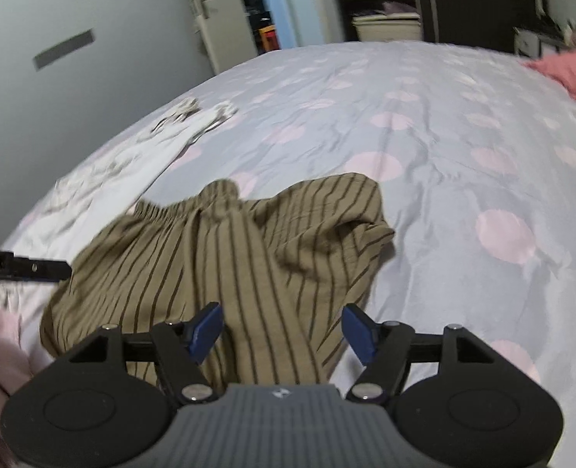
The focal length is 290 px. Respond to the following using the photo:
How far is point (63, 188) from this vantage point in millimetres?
473

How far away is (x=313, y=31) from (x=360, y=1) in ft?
3.910

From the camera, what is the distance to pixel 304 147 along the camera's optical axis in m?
0.401

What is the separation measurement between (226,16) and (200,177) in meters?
2.273

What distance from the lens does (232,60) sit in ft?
6.815

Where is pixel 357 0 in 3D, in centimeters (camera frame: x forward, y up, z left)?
(182.7, 200.7, -60.5)

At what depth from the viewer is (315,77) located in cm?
72.2

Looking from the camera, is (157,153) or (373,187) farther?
(157,153)

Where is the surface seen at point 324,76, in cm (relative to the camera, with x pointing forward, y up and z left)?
(71.2, 43.5, -10.1)

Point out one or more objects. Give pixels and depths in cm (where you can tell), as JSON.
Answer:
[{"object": "white garment", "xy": [133, 160], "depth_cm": 48.1}, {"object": "bed sheet", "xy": [422, 142], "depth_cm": 35.7}, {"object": "pink cloth", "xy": [570, 72]}]

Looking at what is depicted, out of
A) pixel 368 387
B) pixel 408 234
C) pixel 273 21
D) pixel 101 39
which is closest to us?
pixel 368 387

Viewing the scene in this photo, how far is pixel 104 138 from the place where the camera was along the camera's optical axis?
1.415 metres

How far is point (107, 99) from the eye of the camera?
1.355 metres

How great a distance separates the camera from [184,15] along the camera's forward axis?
61.16 inches

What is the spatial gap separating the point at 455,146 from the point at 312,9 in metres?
3.443

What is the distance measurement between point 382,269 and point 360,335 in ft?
0.431

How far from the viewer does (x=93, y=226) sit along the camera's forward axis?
1.214 ft

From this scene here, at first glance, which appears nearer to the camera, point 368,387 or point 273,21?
point 368,387
